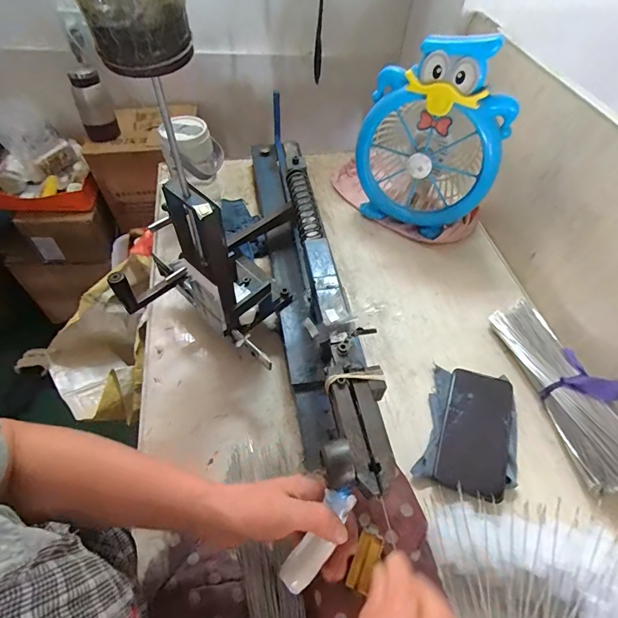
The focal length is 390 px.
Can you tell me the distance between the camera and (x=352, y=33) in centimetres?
99.1

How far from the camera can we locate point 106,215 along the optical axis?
3.575 feet

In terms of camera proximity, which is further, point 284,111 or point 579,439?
point 284,111

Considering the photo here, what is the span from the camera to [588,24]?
790 millimetres

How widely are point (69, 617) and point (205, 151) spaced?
2.088 ft

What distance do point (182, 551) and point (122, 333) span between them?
43.4 cm

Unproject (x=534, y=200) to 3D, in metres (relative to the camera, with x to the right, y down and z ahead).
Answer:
(0.365, -0.176, 0.636)

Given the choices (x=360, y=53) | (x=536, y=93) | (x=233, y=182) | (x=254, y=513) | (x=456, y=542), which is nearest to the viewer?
(x=254, y=513)

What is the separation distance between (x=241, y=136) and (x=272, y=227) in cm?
71.5

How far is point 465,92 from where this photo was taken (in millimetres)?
545

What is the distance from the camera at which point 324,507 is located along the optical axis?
1.038ft

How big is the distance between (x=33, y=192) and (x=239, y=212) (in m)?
0.725

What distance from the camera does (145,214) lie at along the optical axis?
1.111 meters

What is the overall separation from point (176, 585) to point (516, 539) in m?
0.344

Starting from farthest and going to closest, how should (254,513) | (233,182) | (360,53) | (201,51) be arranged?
(360,53) > (201,51) > (233,182) > (254,513)

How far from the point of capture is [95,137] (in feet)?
3.617

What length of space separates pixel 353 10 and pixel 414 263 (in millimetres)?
686

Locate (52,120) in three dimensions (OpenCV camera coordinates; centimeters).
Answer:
(-71.7, -52.9, 110.0)

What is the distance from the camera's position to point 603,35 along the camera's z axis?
0.806 meters

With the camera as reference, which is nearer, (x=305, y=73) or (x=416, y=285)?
(x=416, y=285)

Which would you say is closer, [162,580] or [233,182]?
[162,580]

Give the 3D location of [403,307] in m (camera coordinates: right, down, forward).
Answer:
(0.152, -0.003, 0.632)

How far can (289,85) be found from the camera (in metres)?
1.064
